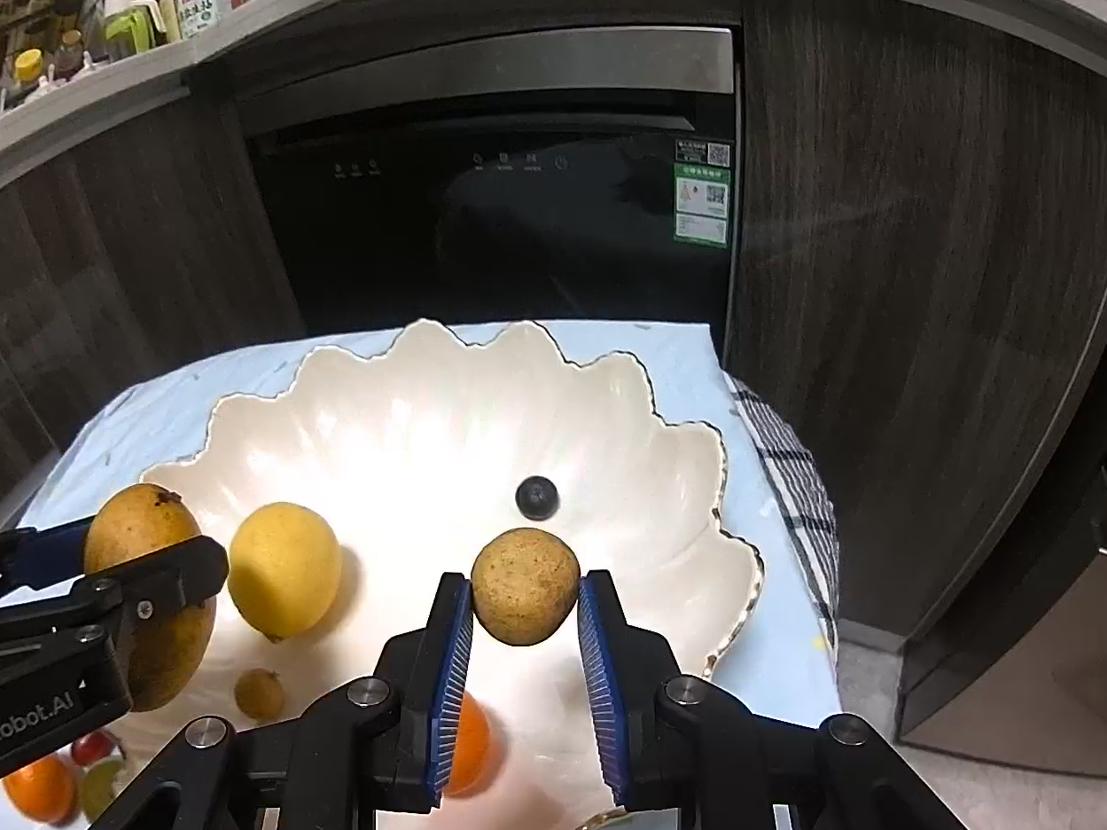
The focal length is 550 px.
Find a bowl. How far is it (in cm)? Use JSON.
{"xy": [414, 443], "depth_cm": 29.4}
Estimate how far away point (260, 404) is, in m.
0.280
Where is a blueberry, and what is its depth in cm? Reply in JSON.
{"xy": [537, 499], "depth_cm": 25.9}
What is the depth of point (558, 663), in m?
0.207
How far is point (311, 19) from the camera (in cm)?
39.1
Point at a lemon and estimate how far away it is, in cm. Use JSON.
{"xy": [285, 555], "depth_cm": 20.6}
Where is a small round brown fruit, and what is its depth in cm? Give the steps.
Location: (526, 571)
Endpoints: (483, 626), (564, 544)
Size in pixels = √((564 − 483)² + (626 − 544)²) = 115 px
Real size ≈ 2.6 cm
Distance from the camera = focal length × real size ÷ size in pixels = 550 × 2.6 ÷ 115 = 12.4 cm
